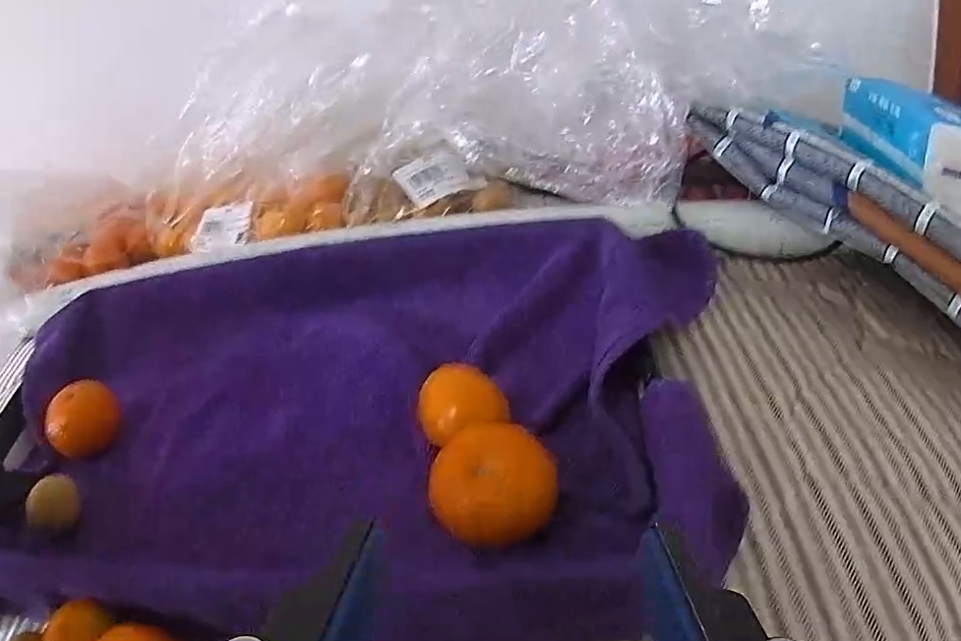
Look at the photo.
Prompt: Pushing the purple towel at (263, 379) from its right side in the image, would it travel toward the middle or the edge of the photo? Return JSON.
Response: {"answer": "the edge"}

Prompt: If this photo were mirrored left to right, would the part of the purple towel at (263, 379) end up on the left half? Return JSON.
Response: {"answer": "no"}

